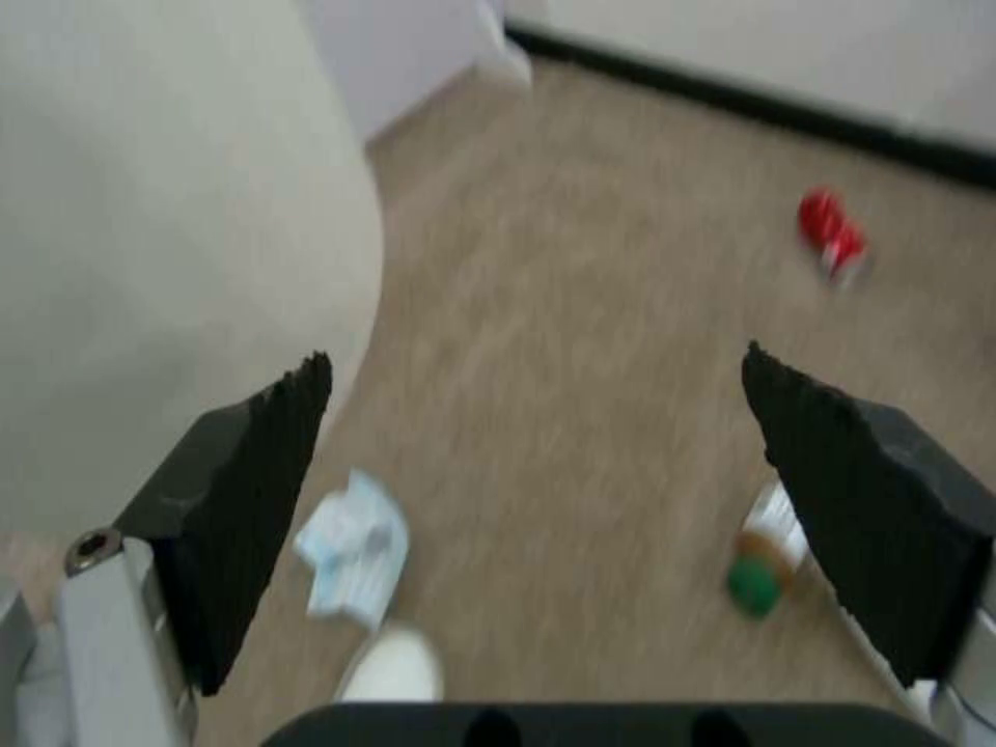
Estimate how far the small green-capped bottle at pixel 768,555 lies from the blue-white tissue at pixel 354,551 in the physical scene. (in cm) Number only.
39
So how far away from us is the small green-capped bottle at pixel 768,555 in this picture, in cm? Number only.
45
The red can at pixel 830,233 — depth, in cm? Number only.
72
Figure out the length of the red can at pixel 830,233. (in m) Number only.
0.12
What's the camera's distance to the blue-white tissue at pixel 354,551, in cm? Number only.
51
